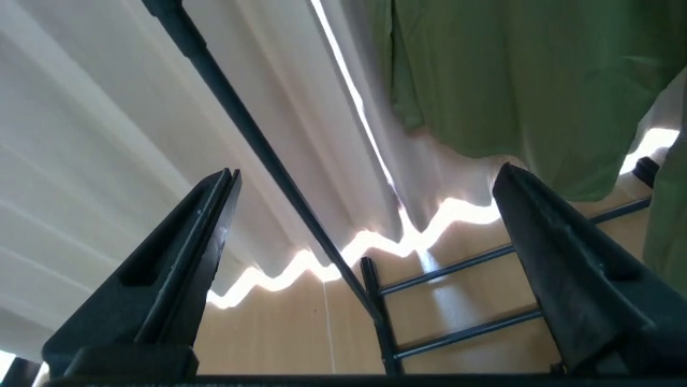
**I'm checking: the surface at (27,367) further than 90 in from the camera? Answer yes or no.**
no

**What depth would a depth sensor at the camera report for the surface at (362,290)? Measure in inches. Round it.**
29 in

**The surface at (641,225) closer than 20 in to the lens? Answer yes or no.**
no

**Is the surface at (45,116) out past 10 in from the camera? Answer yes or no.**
yes

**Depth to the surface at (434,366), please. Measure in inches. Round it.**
31 in

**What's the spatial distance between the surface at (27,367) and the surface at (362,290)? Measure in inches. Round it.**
49 in

